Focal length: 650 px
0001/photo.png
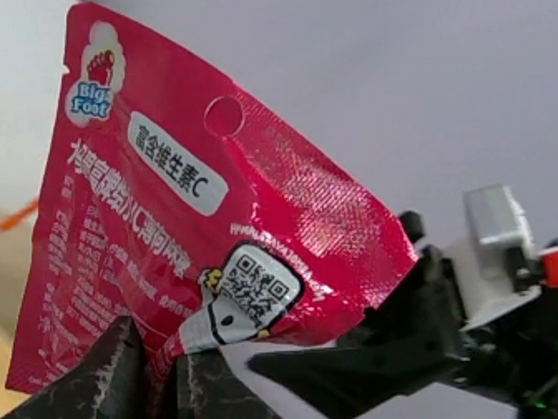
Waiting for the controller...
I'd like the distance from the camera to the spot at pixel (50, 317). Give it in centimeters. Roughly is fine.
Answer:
About 14 cm
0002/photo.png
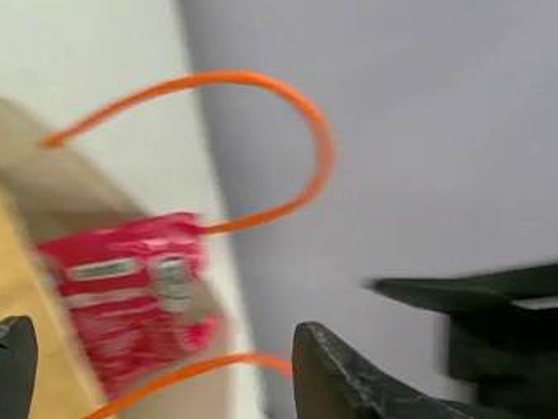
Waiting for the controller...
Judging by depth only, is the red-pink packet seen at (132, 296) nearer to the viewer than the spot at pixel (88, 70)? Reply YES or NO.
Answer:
YES
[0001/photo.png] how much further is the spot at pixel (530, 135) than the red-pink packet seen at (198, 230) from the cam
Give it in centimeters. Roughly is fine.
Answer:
About 62 cm
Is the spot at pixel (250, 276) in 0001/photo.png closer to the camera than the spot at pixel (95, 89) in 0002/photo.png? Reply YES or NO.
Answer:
YES
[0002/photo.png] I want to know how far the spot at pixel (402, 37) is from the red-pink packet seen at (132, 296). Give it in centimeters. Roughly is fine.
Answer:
About 58 cm
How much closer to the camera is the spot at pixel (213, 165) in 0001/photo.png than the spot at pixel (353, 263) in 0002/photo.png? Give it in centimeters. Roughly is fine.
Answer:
72 cm
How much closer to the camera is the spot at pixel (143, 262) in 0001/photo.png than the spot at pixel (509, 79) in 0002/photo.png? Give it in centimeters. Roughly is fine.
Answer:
62 cm
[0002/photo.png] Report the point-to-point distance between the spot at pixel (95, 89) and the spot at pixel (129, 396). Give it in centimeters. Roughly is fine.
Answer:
About 43 cm
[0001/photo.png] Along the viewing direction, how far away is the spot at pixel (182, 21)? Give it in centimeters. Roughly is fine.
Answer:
About 85 cm
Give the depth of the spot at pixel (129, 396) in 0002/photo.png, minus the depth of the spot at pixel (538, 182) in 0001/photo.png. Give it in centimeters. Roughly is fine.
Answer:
-41 cm
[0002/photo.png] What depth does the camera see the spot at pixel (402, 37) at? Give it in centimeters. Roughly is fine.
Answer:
About 79 cm
